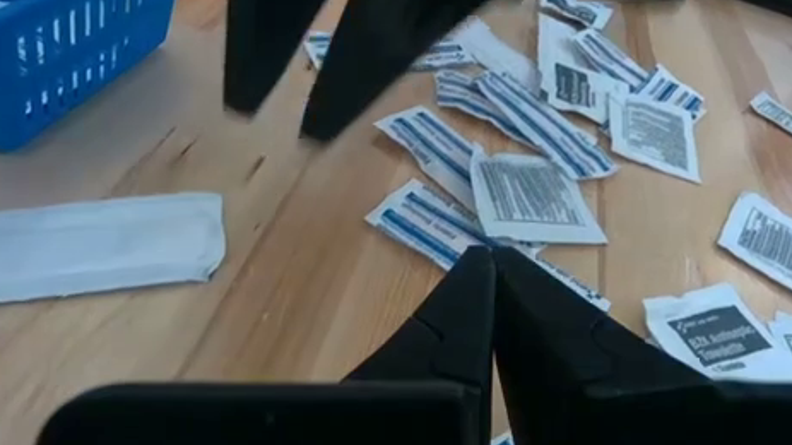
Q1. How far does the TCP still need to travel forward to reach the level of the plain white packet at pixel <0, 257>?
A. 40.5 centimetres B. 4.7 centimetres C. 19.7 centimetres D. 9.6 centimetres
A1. B

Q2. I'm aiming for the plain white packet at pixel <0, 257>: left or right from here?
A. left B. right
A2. A

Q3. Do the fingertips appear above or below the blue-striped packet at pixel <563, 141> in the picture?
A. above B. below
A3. B

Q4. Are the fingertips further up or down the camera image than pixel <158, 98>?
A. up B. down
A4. B

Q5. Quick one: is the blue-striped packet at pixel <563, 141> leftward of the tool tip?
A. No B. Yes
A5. A

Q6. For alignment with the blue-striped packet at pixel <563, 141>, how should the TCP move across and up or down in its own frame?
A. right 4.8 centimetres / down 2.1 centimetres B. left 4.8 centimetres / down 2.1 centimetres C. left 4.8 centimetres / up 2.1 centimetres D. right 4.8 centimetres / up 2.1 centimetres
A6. A

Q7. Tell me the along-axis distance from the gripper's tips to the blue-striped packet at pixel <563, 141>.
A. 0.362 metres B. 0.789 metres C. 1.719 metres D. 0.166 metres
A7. D

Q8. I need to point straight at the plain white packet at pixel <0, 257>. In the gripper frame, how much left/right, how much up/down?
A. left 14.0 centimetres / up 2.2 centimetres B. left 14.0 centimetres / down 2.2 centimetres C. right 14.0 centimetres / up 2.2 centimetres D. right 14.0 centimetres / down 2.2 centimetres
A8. B

